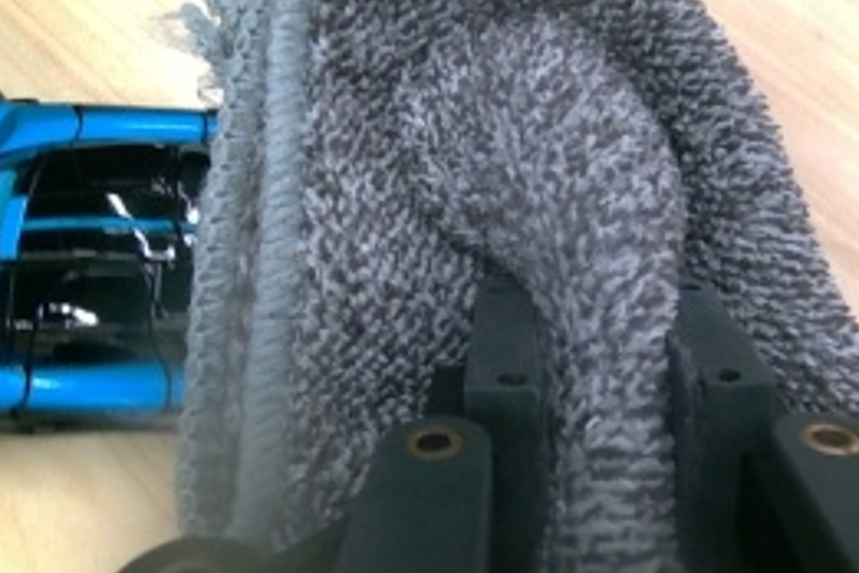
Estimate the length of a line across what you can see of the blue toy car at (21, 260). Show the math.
Real size ≈ 6.4 cm
Edge pixels: (21, 103), (21, 423)
Apparent size = 423 - 103 = 320 px
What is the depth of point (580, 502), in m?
0.073
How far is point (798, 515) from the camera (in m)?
0.060
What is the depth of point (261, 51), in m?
0.087
